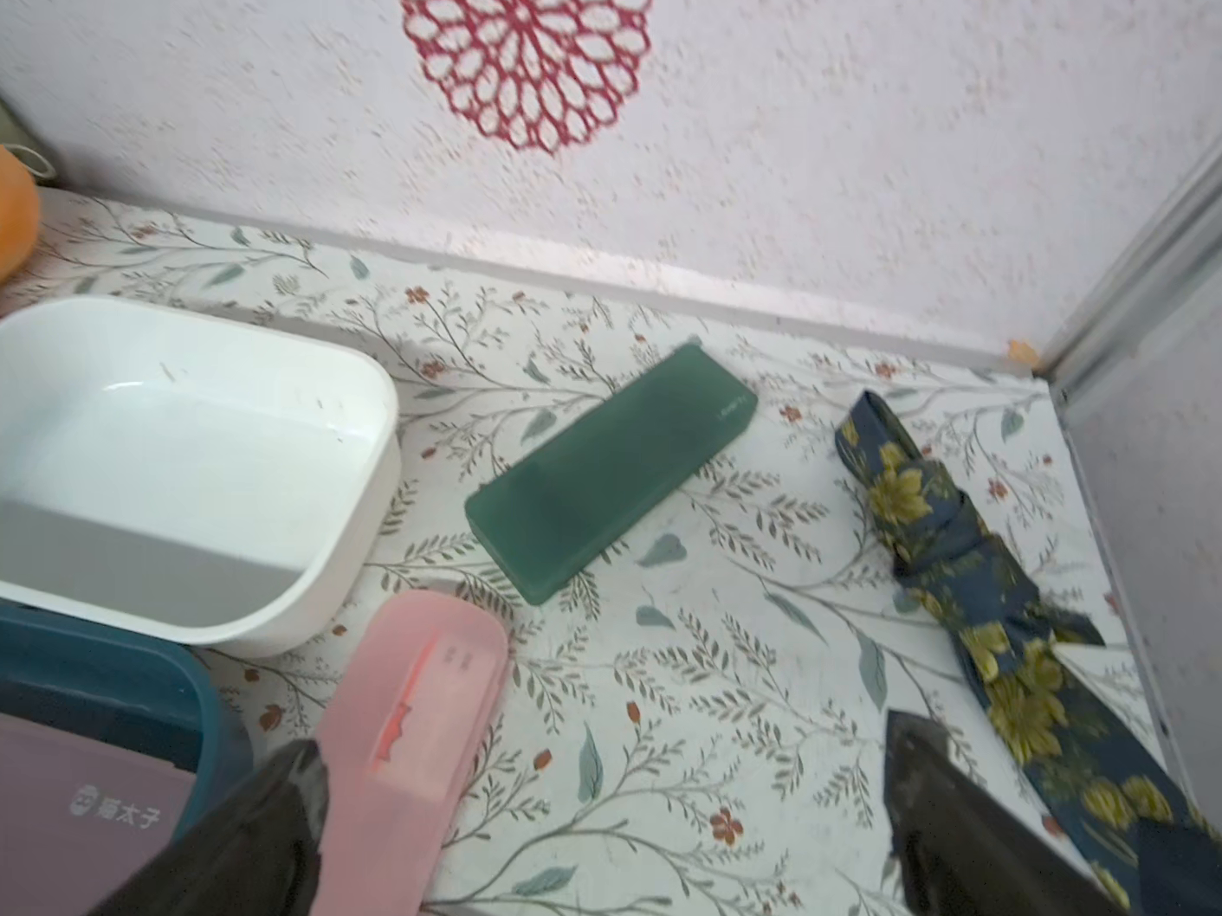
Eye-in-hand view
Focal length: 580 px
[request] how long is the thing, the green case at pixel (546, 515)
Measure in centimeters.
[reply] 19 centimeters
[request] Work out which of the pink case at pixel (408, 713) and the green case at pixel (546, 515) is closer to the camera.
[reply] the pink case
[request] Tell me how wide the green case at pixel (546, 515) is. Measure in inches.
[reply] 3 inches
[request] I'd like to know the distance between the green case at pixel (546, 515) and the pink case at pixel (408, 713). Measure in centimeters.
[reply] 12 centimeters
